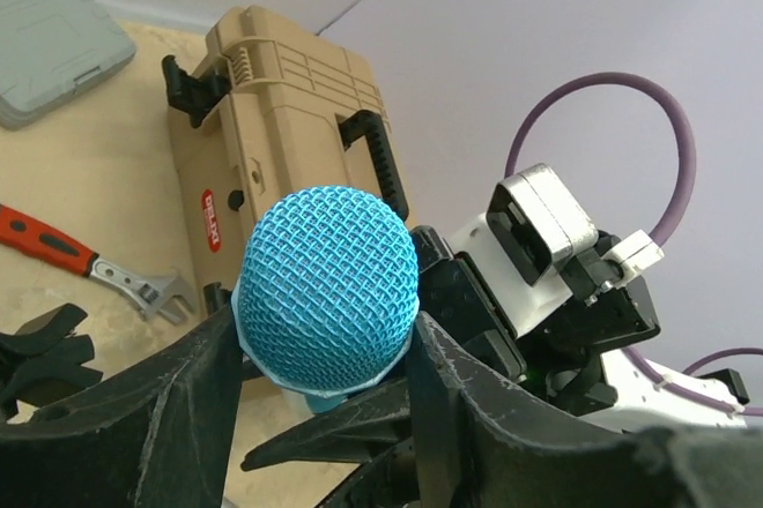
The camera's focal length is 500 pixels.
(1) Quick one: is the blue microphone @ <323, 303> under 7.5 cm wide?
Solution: Yes.
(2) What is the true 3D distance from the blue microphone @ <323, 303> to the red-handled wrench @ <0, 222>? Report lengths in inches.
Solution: Close to 19.2 in.
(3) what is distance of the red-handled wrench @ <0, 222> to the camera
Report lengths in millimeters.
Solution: The camera is 468 mm from the red-handled wrench @ <0, 222>.
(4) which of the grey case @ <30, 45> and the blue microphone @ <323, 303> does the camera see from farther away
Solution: That would be the grey case.
